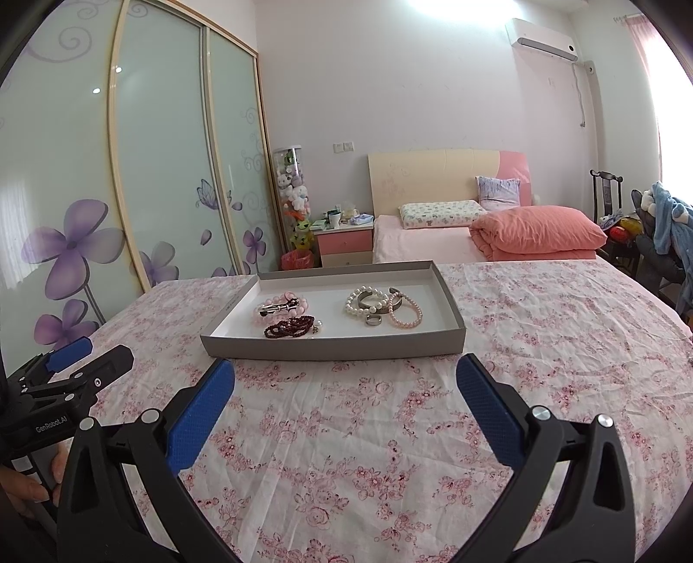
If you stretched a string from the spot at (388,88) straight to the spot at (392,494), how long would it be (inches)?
98.9 inches

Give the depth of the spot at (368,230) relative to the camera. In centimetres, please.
202.8 centimetres

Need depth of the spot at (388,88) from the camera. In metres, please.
1.847 metres

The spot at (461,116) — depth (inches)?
73.2 inches

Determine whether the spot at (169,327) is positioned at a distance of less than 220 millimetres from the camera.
No

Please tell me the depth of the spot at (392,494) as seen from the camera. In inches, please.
5.8 inches

